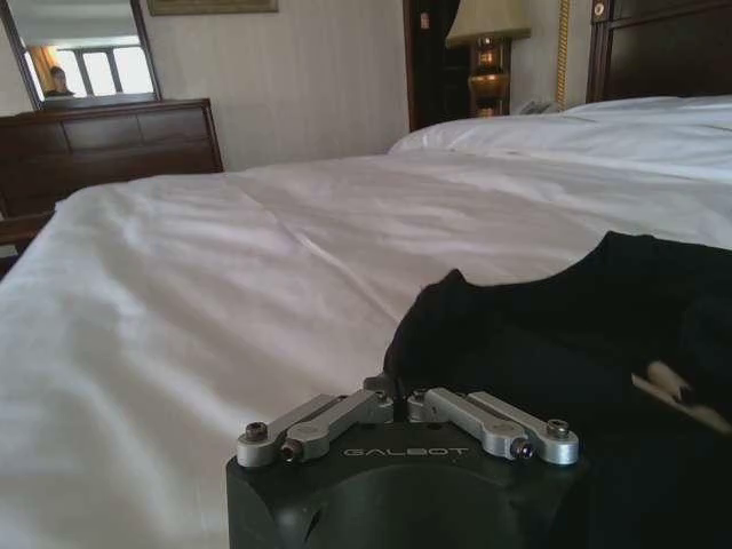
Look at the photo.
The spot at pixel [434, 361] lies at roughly 21.2 cm from the camera.
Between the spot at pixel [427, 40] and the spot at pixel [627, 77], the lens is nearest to the spot at pixel [627, 77].
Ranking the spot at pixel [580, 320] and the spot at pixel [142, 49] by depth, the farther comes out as the spot at pixel [142, 49].
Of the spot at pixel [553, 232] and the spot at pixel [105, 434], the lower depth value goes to the spot at pixel [105, 434].
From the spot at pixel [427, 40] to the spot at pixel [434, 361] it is 362.9 cm.
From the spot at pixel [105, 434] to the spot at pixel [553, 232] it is 47.7 cm.
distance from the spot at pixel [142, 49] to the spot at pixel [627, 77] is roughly 265.6 cm
